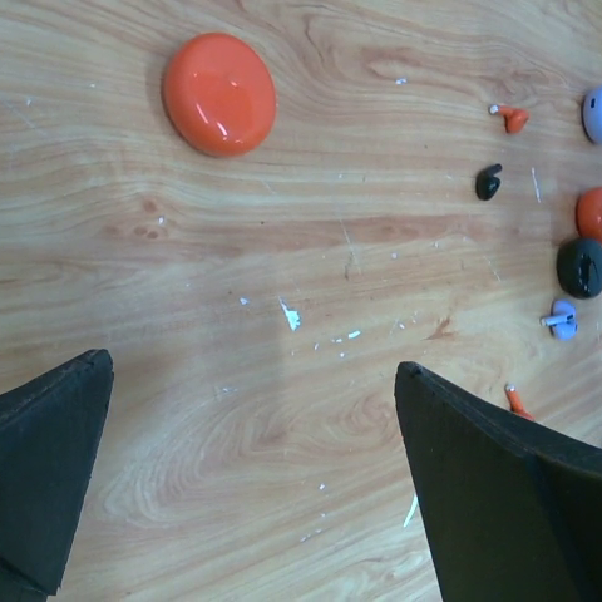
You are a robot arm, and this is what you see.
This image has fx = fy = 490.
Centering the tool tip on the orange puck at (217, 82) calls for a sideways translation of 1.5 centimeters left.
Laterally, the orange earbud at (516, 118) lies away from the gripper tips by 17.9 centimeters right.
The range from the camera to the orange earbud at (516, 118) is 33.7 centimeters.
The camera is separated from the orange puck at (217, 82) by 19.3 centimeters.
